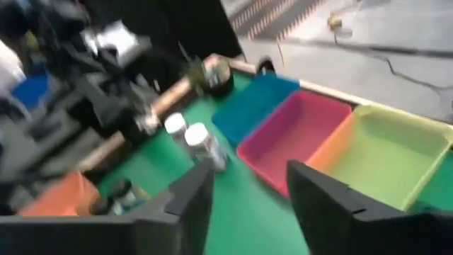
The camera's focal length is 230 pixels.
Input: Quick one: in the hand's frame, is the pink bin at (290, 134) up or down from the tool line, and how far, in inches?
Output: Go 5.0 in down.
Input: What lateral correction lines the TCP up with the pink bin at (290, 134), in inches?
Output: Roughly 4.6 in right.
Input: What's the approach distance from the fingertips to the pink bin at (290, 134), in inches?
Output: 14.0 in in the pointing direction.
